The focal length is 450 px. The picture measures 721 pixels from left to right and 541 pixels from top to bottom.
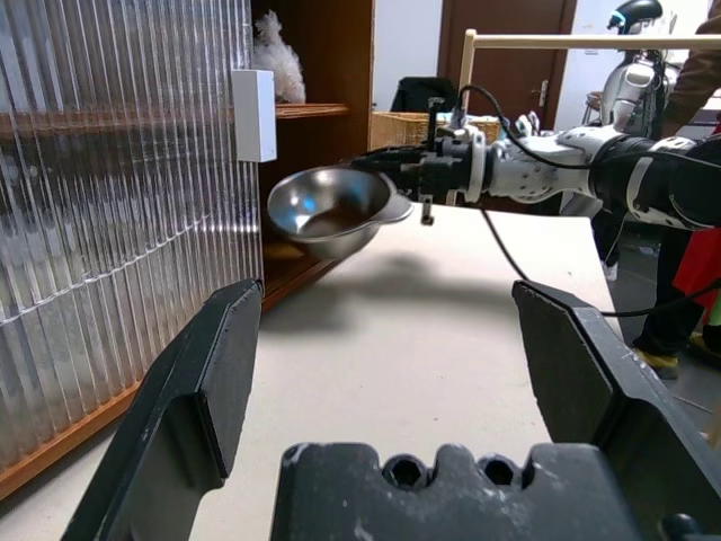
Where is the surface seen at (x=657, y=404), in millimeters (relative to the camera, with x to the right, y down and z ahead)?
(45, 20, 66)

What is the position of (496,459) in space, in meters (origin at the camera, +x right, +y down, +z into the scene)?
(0.019, 0.026, 0.062)

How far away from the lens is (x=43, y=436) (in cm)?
22.7

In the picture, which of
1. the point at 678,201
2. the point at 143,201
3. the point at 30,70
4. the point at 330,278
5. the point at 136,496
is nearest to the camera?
the point at 136,496

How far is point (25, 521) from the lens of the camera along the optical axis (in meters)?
0.202

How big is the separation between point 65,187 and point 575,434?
0.237 m

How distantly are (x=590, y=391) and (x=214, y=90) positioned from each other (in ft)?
0.949

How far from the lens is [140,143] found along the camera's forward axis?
0.809 ft

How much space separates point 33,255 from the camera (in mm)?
204

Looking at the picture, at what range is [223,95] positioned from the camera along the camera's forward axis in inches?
11.67

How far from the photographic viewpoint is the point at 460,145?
17.22 inches

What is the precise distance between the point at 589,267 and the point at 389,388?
0.328 m

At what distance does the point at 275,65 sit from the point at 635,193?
34.4cm

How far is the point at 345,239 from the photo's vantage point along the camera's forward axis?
1.252 feet

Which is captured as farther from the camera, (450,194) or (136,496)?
(450,194)

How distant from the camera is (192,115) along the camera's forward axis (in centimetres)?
27.7

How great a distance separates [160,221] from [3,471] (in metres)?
0.148

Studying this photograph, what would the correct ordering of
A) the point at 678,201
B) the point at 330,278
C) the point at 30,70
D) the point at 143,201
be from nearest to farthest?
the point at 30,70 < the point at 143,201 < the point at 678,201 < the point at 330,278

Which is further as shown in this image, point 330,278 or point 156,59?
point 330,278

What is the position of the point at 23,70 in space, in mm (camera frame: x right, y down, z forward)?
(-147, -88, 189)

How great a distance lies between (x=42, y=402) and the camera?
22.3 cm

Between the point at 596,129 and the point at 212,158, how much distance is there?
34.8 centimetres

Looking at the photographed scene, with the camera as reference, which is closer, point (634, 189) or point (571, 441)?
point (571, 441)
